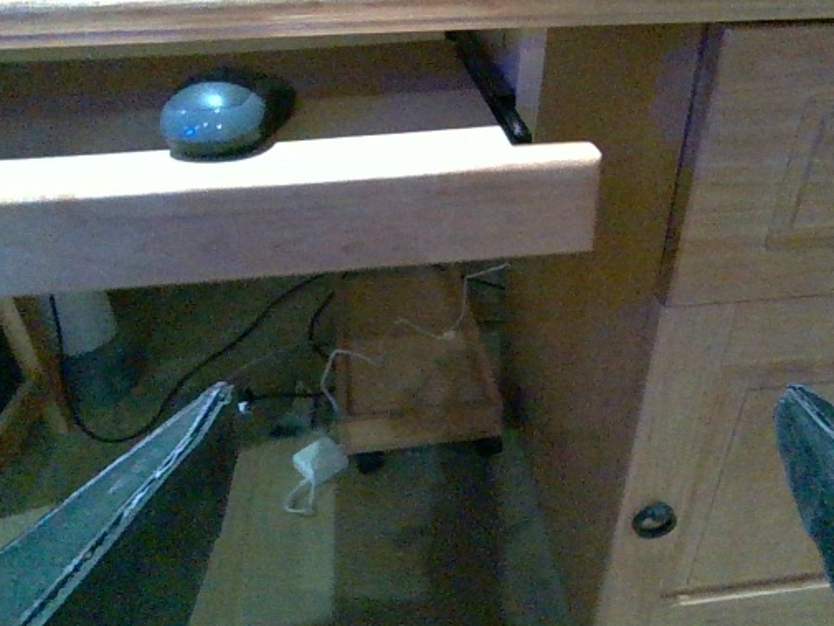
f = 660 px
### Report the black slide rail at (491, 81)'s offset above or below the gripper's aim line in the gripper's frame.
2.9 centimetres down.

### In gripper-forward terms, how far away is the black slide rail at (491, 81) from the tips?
30.1 centimetres.

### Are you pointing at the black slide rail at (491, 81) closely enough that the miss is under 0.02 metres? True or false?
False

